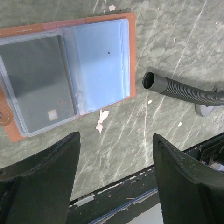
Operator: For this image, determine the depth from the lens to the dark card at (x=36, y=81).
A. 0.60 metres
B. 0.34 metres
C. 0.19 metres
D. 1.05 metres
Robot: C. 0.19 metres
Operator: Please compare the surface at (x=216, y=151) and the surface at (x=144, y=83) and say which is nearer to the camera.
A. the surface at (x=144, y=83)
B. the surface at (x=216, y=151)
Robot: A. the surface at (x=144, y=83)
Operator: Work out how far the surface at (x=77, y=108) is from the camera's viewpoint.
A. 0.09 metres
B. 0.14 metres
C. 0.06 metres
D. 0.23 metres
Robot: D. 0.23 metres
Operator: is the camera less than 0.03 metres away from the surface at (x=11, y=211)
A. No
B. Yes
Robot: A. No
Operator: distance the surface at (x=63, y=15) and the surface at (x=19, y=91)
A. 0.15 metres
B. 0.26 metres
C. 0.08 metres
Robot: C. 0.08 metres
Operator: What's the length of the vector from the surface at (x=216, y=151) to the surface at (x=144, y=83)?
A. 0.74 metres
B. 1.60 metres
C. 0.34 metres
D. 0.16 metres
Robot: C. 0.34 metres
